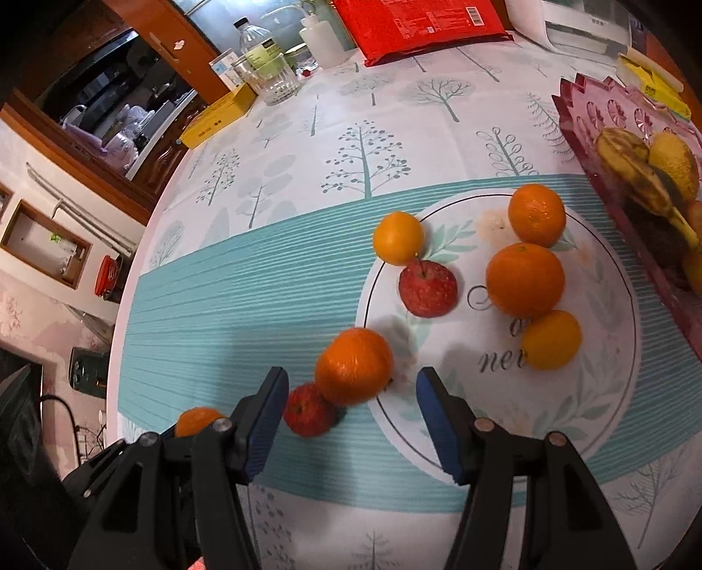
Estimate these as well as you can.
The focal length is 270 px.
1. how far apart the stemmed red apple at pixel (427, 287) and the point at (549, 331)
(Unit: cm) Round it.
Estimated: 7 centimetres.
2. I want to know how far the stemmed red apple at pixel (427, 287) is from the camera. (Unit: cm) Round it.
Around 14 centimetres.
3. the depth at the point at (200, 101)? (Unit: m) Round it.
Around 1.22 metres.
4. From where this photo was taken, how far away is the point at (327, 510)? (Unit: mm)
Estimated at 140 millimetres.
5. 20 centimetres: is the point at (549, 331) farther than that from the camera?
No.
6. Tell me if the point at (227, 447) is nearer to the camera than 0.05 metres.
No.
